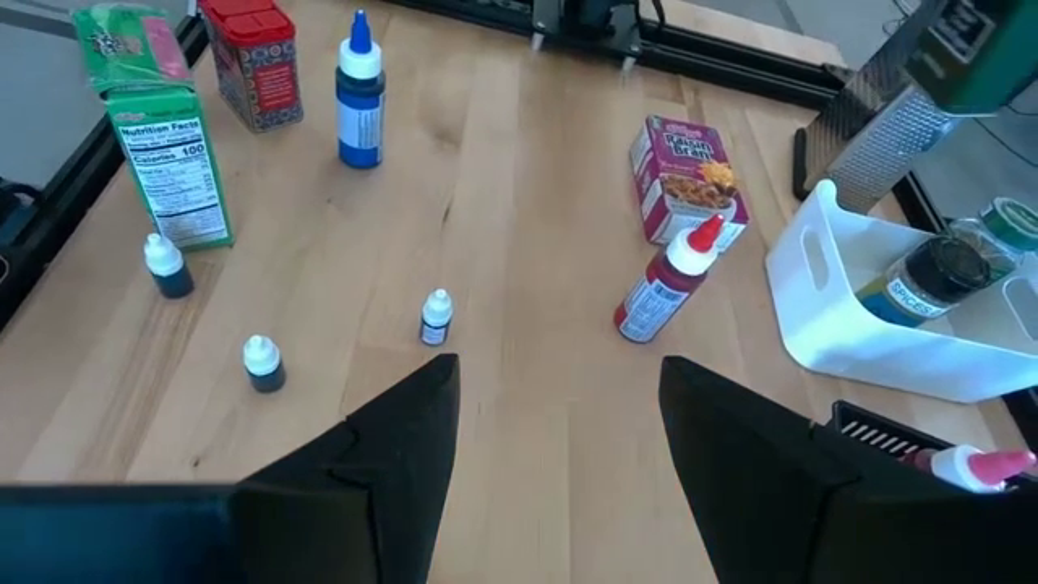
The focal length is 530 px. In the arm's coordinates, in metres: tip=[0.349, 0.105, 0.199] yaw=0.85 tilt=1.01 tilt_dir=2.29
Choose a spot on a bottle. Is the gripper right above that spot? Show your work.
Bottle: pixel (675, 273)
Spot straight below the gripper: (456, 559)
Offset right in the picture: about 0.117 m
Offset up in the picture: about 0.152 m
Picture right, in the arm's axes = (cos(yaw), sin(yaw)) = (cos(0.85), sin(0.85)) = (0.660, 0.751)
Picture up, in the arm's axes = (-sin(yaw), cos(yaw)) = (-0.751, 0.660)
Move = offset right * picture right + offset up * picture up = 0.117 * (0.660, 0.751) + 0.152 * (-0.751, 0.660) = (-0.037, 0.188) m
New position = tip + move = (0.349, 0.105) + (-0.037, 0.188) = (0.312, 0.293) m
Distance to move = sqrt((-0.037)^2 + 0.188^2) = 0.192 m
Lined up (within 0.02 m)? 0.192 >= 0.02, so no
